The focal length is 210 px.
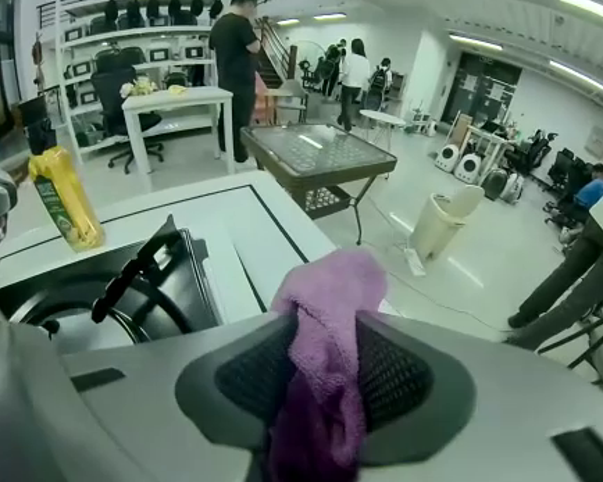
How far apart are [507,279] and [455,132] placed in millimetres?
2514

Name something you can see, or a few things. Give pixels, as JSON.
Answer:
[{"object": "cloth", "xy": [324, 377]}]

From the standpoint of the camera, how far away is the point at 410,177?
7.775 ft

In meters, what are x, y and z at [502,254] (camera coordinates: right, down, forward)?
(1.864, 0.202, 1.476)

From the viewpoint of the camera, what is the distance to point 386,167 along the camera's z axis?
928 millimetres

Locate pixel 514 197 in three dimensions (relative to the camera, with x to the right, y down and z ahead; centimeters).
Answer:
(312.0, -52.5, 213.3)

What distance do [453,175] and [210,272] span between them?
3511 mm

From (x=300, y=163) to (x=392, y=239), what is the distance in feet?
3.472

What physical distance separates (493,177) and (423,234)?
6.709ft

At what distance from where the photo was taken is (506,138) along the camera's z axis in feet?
8.021

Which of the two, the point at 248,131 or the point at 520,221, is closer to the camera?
the point at 248,131

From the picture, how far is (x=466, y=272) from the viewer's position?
132.6cm

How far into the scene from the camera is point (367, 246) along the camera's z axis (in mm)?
1443

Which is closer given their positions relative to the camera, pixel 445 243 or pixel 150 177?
pixel 445 243

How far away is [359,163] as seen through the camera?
0.857 m

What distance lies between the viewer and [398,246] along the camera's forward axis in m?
1.472

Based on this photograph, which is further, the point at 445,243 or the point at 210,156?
the point at 210,156

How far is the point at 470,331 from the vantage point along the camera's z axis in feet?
3.334
